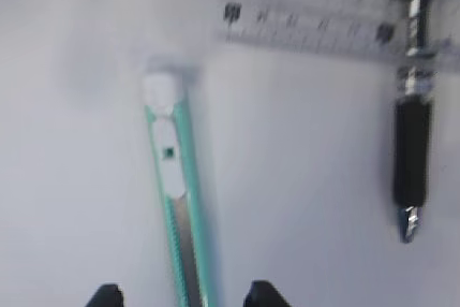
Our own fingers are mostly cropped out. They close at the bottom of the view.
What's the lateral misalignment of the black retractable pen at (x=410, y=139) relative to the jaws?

The lateral offset of the black retractable pen at (x=410, y=139) from the gripper fingertips is 3.2 inches right.

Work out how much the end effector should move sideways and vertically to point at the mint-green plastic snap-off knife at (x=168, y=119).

Lining up the fingers on the mint-green plastic snap-off knife at (x=168, y=119) means moving them 0.1 inches left and 0.6 inches up.

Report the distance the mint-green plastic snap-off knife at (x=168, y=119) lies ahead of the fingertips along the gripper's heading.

For the fingertips to be even with the mint-green plastic snap-off knife at (x=168, y=119), the arm must advance 3.7 inches.

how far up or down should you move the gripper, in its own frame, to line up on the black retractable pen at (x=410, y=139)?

From the hand camera's perspective, the black retractable pen at (x=410, y=139) is offset from the gripper centerline by 0.5 inches up.

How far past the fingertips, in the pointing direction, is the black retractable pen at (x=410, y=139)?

Ignoring sideways offset, the black retractable pen at (x=410, y=139) is ahead of the fingertips along the tool axis by 2.8 inches.

